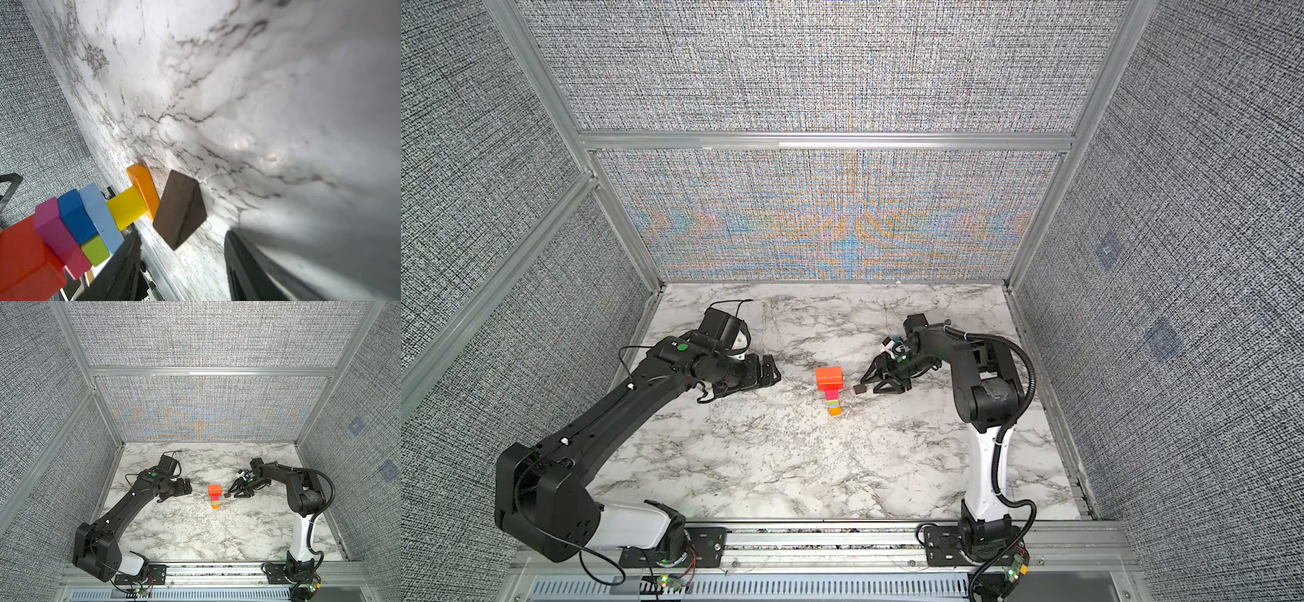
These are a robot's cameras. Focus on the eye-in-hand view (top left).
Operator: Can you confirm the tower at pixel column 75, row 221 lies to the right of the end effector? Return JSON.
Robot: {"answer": false}
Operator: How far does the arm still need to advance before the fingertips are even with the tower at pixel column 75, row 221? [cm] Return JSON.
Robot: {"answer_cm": 3.0}
